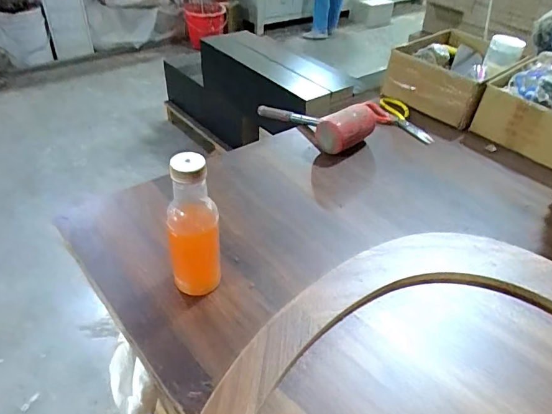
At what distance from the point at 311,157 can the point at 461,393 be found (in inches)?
21.35

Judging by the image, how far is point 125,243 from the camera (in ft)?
2.134

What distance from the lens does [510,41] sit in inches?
36.94

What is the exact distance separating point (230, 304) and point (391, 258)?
0.229 metres

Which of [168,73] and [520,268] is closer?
[520,268]

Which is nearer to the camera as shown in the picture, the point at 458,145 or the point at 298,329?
the point at 298,329

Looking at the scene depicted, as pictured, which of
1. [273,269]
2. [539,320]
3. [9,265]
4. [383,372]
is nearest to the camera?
[383,372]

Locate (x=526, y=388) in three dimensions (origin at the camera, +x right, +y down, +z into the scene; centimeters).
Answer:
(25.4, 18.5, 40.7)

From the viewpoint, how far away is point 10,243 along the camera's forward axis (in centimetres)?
175.6

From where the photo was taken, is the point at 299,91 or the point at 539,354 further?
the point at 299,91

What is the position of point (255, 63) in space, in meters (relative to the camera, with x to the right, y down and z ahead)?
(-0.086, -0.629, 1.844)

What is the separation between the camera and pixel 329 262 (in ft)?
2.112

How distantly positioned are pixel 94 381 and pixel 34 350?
10.16 inches

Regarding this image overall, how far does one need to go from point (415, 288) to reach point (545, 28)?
38.53 inches

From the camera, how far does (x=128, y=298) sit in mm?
598

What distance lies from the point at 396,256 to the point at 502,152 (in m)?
0.524

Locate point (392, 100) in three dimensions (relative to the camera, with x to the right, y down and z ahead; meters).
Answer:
(0.284, -0.259, 0.995)

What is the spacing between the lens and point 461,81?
0.876 m

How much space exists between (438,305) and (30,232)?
1.751 meters

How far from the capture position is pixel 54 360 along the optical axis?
1.378 meters

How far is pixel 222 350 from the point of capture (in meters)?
0.534

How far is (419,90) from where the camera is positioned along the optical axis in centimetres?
100.7

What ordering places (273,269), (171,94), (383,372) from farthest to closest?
(171,94) > (273,269) > (383,372)
